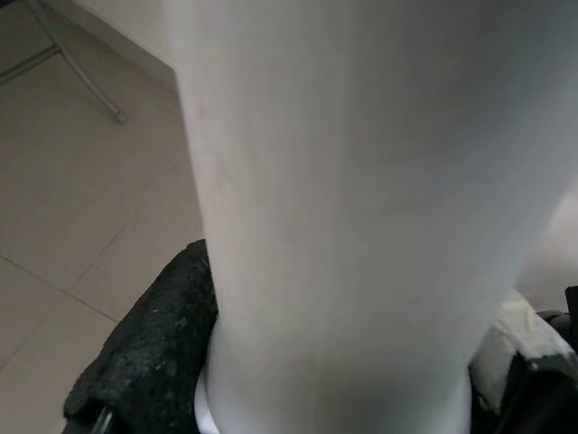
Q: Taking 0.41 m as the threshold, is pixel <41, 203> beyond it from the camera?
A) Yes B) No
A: A) Yes
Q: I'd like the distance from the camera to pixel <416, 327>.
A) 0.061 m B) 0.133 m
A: A) 0.061 m
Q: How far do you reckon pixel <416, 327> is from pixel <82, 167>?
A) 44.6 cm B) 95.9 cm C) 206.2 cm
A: B) 95.9 cm
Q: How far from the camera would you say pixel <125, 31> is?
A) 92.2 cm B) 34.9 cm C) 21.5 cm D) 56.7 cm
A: A) 92.2 cm
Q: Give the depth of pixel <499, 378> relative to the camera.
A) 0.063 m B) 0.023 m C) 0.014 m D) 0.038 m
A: A) 0.063 m
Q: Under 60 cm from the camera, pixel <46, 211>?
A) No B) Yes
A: A) No
